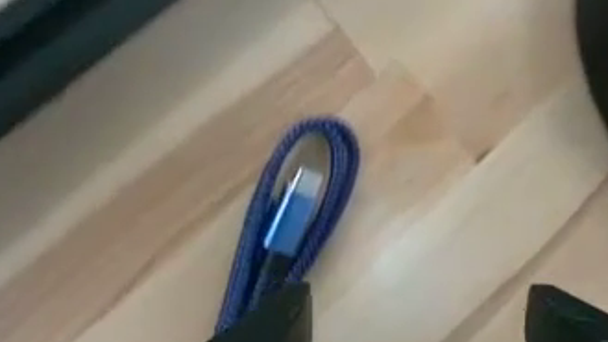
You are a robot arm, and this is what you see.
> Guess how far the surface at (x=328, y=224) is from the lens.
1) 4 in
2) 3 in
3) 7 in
3
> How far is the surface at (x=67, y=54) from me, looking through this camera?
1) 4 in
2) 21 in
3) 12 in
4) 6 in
4
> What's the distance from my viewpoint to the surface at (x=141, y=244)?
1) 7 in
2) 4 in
1
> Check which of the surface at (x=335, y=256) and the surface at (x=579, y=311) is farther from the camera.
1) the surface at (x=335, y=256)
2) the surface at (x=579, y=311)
1
